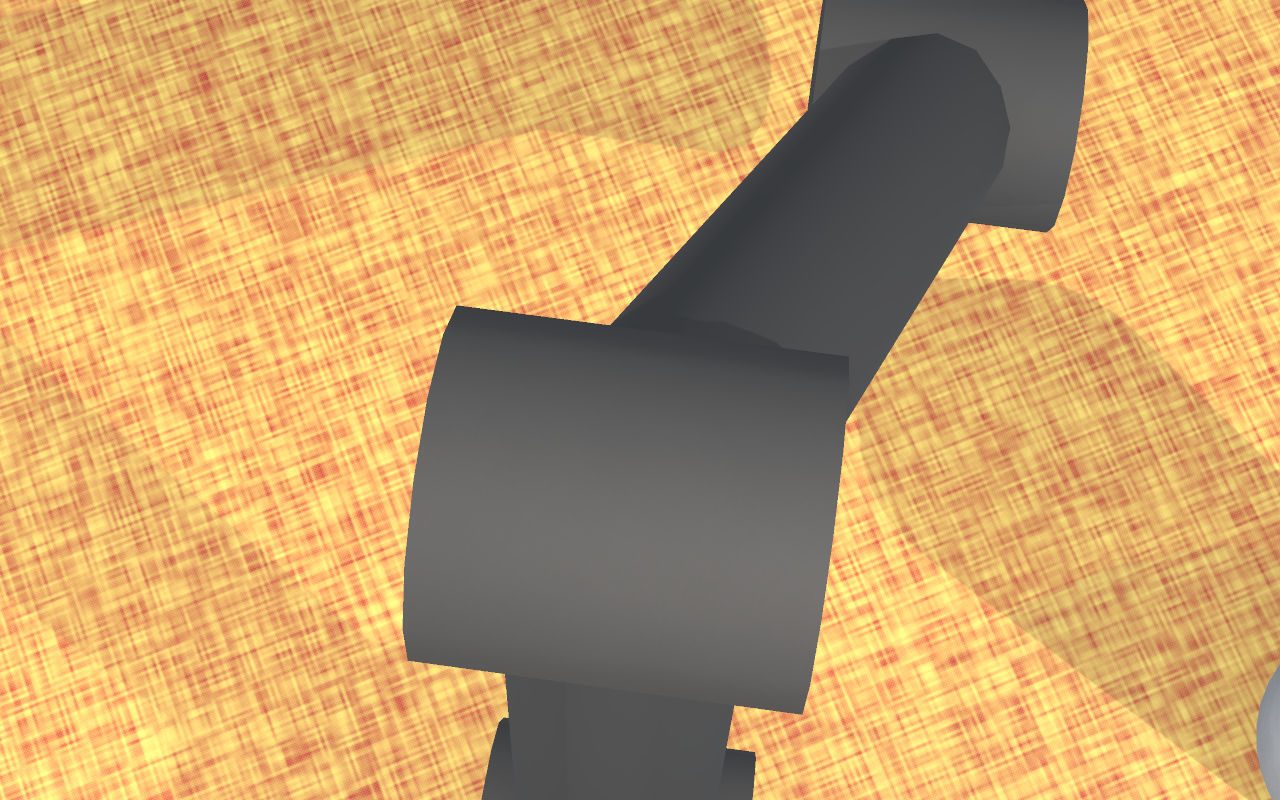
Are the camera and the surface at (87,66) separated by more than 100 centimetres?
no
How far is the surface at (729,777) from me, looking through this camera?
63.3 centimetres
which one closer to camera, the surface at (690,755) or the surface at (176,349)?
the surface at (690,755)
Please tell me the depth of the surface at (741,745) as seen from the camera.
77.2 centimetres
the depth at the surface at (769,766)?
77.0 centimetres
